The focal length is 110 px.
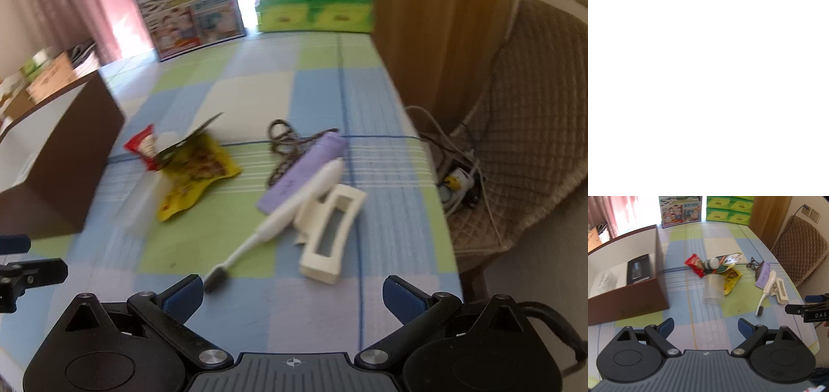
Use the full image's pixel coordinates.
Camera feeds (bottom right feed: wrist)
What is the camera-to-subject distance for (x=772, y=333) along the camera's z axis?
7.8cm

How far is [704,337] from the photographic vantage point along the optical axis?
0.228 m

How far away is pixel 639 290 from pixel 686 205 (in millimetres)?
504

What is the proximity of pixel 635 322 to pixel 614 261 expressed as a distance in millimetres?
275

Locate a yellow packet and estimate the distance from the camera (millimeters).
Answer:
(731, 280), 308 millimeters

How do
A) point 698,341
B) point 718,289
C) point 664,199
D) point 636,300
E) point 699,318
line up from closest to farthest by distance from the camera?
point 636,300, point 698,341, point 699,318, point 718,289, point 664,199

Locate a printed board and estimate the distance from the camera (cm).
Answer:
(680, 210), 44.7 cm

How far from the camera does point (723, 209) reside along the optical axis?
1.618 ft

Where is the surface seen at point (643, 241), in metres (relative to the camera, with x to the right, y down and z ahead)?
(-0.217, -0.170, 0.312)

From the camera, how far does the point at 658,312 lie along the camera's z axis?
253 millimetres

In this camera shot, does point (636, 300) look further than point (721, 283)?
No

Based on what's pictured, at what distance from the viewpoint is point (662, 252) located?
37.6 cm

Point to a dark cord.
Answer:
(755, 266)

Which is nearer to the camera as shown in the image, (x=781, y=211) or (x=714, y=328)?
(x=714, y=328)

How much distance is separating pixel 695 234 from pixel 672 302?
0.341 m

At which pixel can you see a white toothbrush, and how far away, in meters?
(767,287), 0.286 meters

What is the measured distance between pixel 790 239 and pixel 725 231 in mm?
577

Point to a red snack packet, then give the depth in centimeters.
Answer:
[694,264], 31.0 centimeters

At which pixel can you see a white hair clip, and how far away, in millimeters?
[780, 291], 278 millimeters

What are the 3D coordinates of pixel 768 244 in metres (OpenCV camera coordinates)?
(0.586, -0.440, 0.875)

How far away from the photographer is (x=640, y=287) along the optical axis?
16.6cm

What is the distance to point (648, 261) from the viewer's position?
0.937 feet

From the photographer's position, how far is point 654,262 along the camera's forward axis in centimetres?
34.4
